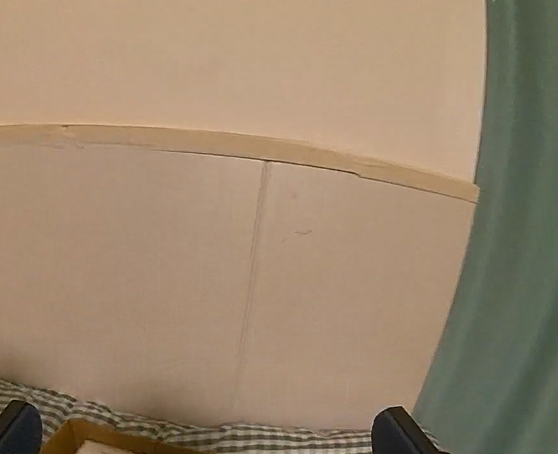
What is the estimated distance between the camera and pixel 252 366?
0.577 meters

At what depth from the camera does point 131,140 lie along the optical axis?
492 millimetres

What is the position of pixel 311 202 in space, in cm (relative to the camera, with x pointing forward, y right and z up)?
(53.9, 4.4, 3.3)

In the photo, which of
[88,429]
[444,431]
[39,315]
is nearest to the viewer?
[88,429]

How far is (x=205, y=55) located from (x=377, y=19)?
9.76 inches

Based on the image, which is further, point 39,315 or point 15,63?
point 39,315

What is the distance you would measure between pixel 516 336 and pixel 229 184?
26.41 inches

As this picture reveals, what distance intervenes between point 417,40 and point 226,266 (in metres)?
0.436

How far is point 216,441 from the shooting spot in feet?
1.659

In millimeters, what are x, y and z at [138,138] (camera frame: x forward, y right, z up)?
(492, -179, 120)

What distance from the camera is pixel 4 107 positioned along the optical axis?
0.455 meters

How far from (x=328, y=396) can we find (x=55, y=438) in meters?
0.423

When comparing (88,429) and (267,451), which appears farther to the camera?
(267,451)

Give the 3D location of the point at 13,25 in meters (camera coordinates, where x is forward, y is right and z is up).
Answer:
(0.432, -0.360, 0.317)

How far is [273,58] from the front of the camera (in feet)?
1.635

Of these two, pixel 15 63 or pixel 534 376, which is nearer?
pixel 15 63

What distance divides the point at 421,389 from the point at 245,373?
0.320 metres

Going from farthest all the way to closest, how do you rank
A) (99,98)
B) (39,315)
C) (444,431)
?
(444,431)
(39,315)
(99,98)

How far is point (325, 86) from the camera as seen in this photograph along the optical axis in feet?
1.687

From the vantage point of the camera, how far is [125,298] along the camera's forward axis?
532mm

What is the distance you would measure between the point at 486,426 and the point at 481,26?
0.833 metres

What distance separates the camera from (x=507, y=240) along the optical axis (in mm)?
642

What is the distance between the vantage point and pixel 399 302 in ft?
1.921
